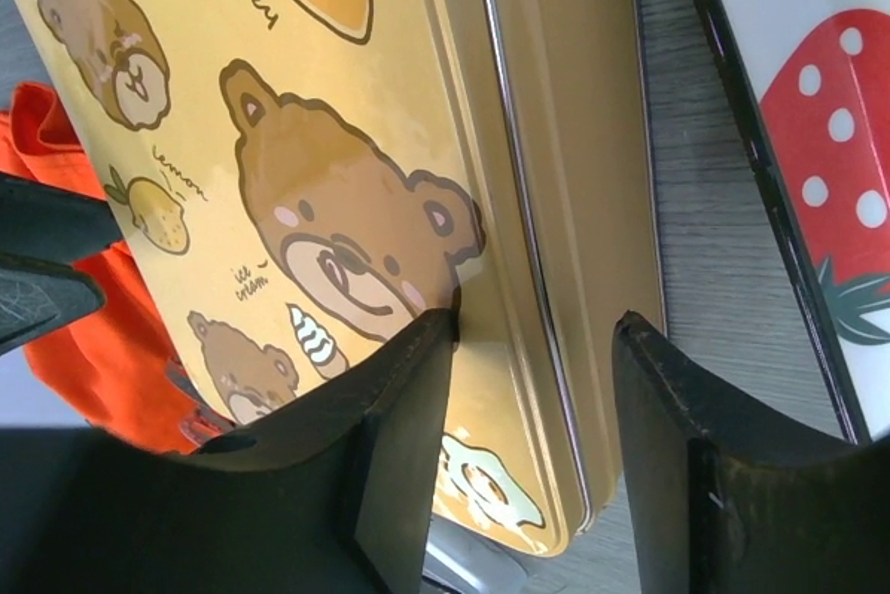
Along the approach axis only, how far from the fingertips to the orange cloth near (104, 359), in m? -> 0.120 m
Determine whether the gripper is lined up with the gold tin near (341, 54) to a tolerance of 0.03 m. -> No
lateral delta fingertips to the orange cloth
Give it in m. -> Left: 0.270 m
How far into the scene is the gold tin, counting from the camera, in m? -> 0.124 m
